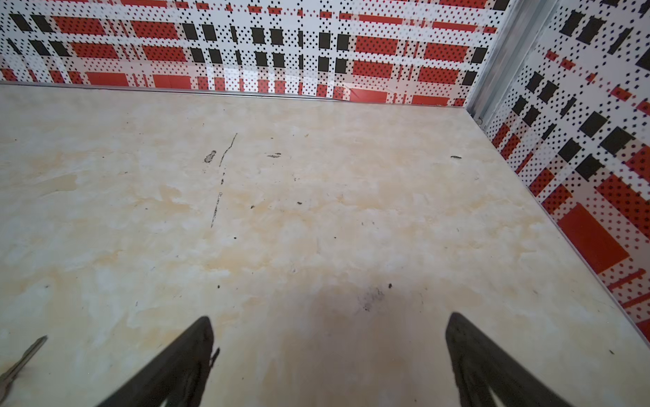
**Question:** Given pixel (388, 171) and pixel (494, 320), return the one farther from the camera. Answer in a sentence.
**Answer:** Of pixel (388, 171) and pixel (494, 320), the more remote from the camera is pixel (388, 171).

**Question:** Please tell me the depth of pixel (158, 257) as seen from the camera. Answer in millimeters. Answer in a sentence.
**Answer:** The camera is separated from pixel (158, 257) by 199 mm.

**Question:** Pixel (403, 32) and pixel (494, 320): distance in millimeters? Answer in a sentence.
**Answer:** Pixel (403, 32) and pixel (494, 320) are 383 mm apart.

